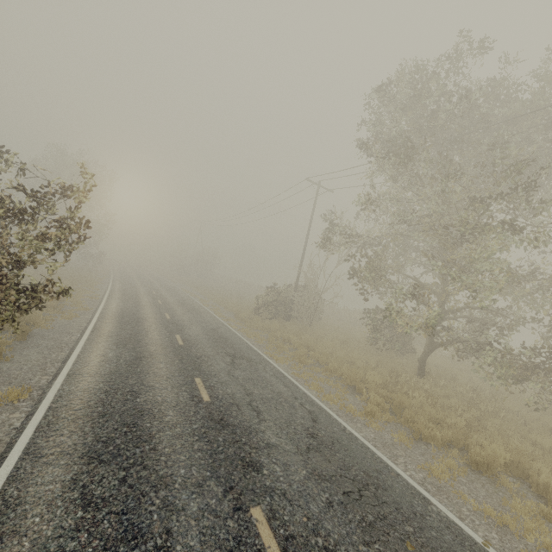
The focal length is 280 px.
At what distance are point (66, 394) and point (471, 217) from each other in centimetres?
1237

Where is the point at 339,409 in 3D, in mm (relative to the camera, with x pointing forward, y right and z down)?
(9070, 2083, 4379)

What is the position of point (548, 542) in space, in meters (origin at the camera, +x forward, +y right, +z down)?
(4.99, 4.92, 4.83)

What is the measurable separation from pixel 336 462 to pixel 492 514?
308 cm

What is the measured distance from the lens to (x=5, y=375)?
7586 millimetres

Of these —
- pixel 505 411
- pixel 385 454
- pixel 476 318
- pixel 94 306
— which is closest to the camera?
pixel 385 454

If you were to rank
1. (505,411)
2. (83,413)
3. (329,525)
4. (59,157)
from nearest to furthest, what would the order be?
(329,525) < (83,413) < (505,411) < (59,157)

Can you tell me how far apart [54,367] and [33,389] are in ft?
4.68

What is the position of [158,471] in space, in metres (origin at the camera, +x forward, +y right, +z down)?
(4.84, -2.06, 3.43)

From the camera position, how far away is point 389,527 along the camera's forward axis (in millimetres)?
4555

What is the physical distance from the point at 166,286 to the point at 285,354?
74.1 ft

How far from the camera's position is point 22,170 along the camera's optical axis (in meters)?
6.57

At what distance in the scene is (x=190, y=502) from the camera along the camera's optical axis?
4332mm

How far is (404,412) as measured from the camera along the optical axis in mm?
9039

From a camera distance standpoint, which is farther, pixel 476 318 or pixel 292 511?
pixel 476 318

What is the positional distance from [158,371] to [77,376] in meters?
2.15

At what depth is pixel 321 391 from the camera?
1013cm

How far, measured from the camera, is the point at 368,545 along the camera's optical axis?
13.6ft

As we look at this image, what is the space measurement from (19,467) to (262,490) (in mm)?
4054

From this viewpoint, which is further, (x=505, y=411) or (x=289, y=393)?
(x=505, y=411)

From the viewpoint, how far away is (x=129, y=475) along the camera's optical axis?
15.3 ft

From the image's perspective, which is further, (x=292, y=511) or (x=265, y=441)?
(x=265, y=441)
